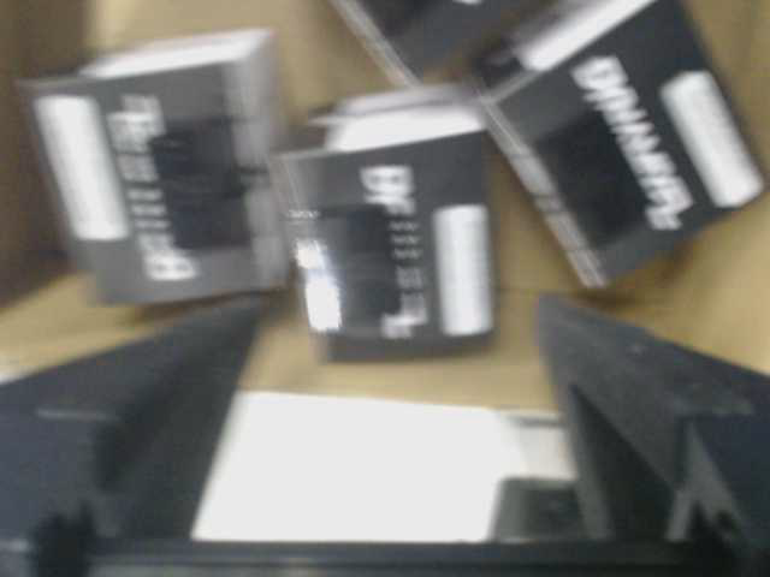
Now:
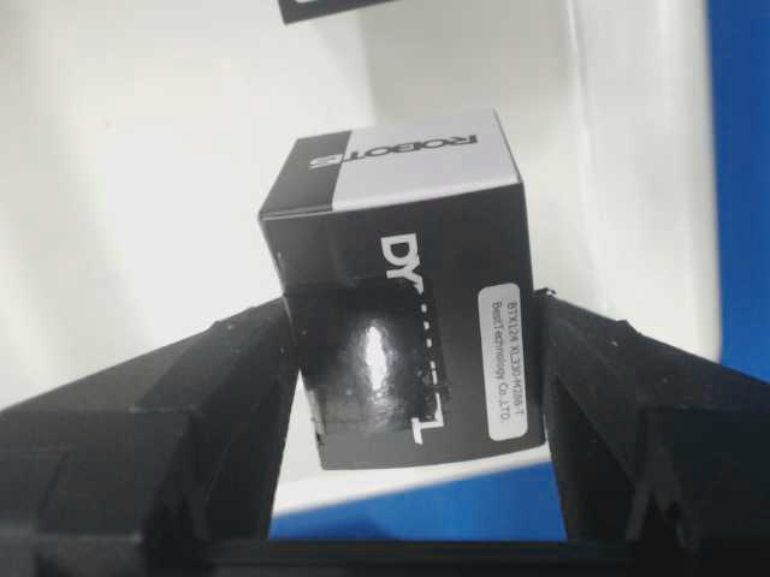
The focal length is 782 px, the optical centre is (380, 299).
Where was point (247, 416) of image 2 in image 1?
on the gripper
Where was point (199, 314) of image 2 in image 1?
out of view
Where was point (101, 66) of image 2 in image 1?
[294, 497]
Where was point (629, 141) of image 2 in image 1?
out of view
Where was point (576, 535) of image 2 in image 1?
on the gripper
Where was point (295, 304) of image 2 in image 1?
moved
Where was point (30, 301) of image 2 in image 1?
out of view
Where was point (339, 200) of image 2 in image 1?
moved
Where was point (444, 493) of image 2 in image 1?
out of view
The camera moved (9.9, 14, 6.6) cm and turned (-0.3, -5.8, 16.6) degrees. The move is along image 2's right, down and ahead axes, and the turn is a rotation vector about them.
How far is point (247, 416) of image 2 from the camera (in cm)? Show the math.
In image 1: it moves with the camera, so can't triangulate
Depth ~ 11.3 cm
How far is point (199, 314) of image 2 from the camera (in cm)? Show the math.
In image 1: out of view, so can't triangulate
Depth ~ 25.8 cm
